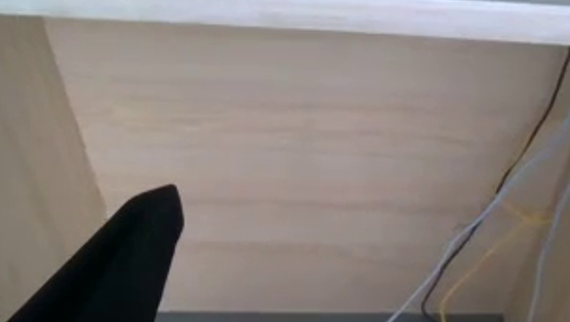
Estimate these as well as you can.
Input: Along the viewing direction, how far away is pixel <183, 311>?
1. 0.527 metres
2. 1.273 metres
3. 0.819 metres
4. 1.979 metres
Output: 2
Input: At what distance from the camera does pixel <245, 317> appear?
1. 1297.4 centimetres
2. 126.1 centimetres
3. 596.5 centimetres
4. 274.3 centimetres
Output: 2
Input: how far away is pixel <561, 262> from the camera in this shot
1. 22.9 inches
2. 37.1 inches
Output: 2
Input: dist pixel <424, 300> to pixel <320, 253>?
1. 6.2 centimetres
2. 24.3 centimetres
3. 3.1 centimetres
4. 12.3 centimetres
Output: 2
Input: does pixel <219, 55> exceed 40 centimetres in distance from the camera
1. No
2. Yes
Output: 2
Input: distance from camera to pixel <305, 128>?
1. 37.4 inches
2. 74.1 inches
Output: 1
